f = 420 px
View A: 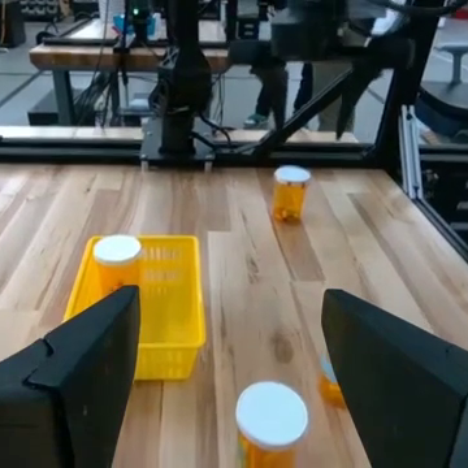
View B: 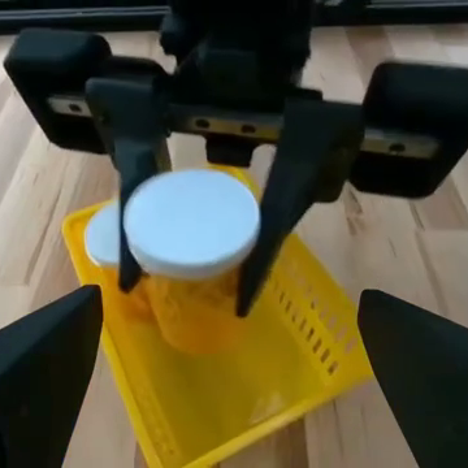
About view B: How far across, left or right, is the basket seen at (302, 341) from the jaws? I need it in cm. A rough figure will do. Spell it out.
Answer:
Right by five centimetres
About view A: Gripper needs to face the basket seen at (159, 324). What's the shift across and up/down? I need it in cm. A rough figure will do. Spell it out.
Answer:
Left by five centimetres, then down by seventeen centimetres
